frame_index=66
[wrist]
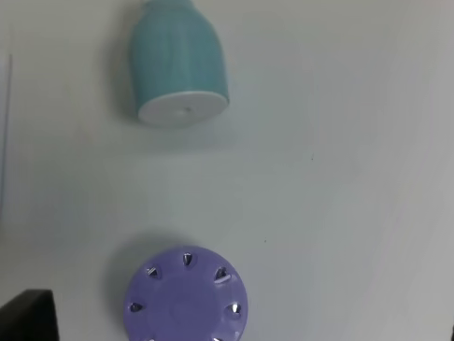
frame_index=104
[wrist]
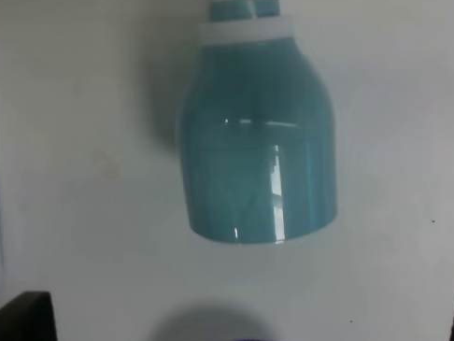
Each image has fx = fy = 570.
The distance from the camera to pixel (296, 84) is 19 cm.
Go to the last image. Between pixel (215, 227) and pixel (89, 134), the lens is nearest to pixel (215, 227).
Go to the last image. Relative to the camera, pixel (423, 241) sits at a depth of 29 cm.
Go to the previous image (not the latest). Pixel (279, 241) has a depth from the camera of 41 cm.
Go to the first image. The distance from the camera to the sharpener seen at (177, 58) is 35 cm.
